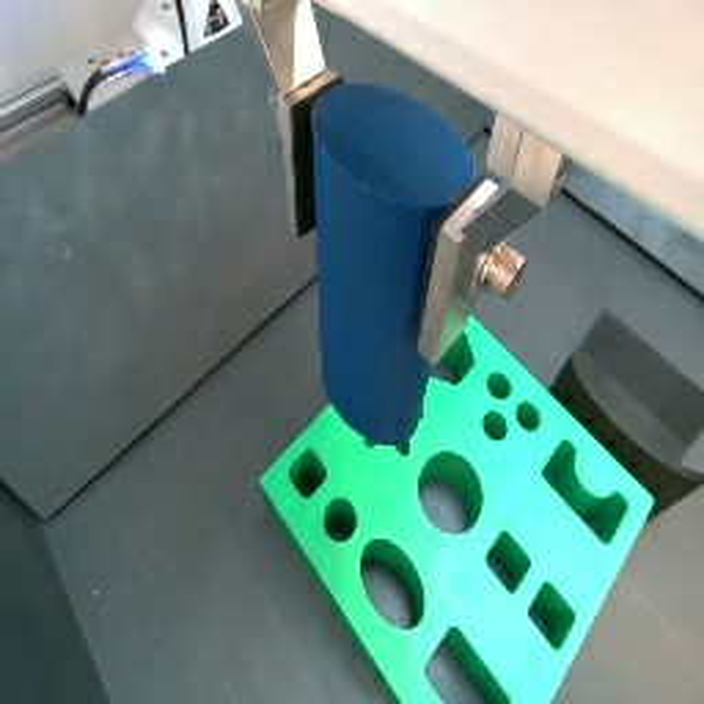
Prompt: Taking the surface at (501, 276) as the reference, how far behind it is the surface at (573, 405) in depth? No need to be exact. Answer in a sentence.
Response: Relative to the camera, the surface at (573, 405) is deeper than the surface at (501, 276) by 11in.

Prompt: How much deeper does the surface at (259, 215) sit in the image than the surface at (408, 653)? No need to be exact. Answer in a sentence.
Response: The depth gap between the surface at (408, 653) and the farther surface at (259, 215) is 6in.

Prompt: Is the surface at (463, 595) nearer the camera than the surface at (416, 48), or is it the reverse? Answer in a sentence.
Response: Of the two, the surface at (463, 595) and the surface at (416, 48), the one nearest the camera is the surface at (416, 48).

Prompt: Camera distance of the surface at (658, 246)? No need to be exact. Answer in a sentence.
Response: The estimated depth of the surface at (658, 246) from the camera is 20in.

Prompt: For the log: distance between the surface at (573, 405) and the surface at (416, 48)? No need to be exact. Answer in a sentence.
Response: Measured point to point, the surface at (573, 405) and the surface at (416, 48) are 15in apart.

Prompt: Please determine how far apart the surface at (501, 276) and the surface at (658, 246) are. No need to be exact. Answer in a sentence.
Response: The straight-line distance between the surface at (501, 276) and the surface at (658, 246) is 21in.

